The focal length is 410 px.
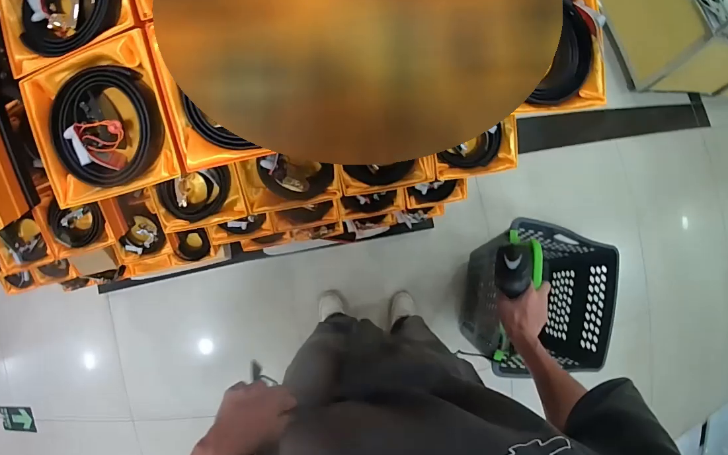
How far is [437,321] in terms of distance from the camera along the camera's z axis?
152.9 centimetres

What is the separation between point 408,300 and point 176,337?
930 mm

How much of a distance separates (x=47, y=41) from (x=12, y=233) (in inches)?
22.01

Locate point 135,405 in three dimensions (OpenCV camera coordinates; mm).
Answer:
(-979, 795, 1463)

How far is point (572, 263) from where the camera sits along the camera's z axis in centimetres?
137.4

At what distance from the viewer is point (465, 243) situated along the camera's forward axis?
1.609 m

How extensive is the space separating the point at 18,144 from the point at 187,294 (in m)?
1.150

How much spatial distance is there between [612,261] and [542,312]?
659 millimetres

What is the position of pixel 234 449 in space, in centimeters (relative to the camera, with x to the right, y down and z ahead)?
(-13.7, 25.1, 39.4)

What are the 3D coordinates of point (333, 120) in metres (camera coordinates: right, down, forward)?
(-0.030, -0.112, 0.418)

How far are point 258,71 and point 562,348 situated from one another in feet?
4.519

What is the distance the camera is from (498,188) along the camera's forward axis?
1.606 m

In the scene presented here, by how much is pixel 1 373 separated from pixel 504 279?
2.421 meters

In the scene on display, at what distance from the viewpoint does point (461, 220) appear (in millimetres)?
1619

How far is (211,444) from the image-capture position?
38.8 cm

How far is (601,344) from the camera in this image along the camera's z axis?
3.572ft

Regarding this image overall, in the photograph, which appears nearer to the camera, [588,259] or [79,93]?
[79,93]

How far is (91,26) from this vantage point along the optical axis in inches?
11.46

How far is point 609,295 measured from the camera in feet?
3.624

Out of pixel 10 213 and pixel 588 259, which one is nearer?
pixel 10 213
